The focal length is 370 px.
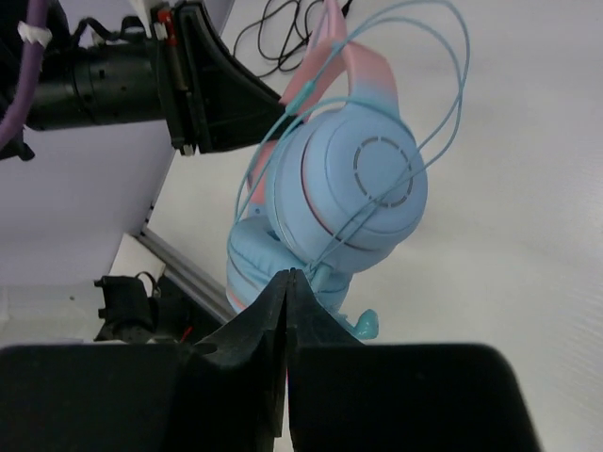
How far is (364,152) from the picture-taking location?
16.3 cm

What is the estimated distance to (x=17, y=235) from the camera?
0.65 metres

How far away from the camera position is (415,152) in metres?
0.17

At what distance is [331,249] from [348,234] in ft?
0.04

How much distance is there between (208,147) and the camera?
0.935 ft

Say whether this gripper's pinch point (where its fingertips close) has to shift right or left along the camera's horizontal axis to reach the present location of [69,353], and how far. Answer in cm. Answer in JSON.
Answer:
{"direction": "left", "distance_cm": 1.6}

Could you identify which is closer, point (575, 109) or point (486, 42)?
point (575, 109)

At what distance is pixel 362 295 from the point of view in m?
0.42

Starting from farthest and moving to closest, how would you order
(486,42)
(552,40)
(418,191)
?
(486,42)
(552,40)
(418,191)

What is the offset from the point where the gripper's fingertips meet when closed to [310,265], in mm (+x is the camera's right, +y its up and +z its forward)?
(9, 2, 27)

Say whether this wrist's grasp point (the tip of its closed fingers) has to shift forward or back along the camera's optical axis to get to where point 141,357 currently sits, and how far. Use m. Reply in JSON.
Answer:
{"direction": "back", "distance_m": 0.116}

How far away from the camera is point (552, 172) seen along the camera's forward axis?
0.32m

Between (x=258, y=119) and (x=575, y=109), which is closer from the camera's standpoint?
(x=258, y=119)

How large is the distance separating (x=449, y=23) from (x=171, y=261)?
1.821 ft

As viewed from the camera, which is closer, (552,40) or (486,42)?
(552,40)

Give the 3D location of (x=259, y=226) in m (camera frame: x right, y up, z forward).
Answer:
(-0.027, 0.001, 0.227)

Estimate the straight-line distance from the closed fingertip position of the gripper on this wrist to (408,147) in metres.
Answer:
0.08

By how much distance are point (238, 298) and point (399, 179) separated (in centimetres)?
11.8

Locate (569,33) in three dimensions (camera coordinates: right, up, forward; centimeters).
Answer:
(24.5, 18.0, 33.9)

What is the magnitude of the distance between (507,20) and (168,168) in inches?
24.33

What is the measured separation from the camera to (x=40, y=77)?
0.817 feet

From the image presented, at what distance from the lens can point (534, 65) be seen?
1.154ft

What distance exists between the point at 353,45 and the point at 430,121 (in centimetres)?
23.7

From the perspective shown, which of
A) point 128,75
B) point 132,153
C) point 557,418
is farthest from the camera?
point 132,153

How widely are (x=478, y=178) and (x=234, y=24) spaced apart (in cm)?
55.4

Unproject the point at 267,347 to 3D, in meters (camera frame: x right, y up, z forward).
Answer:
(-0.007, -0.024, 0.076)

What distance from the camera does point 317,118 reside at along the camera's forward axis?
17.7cm
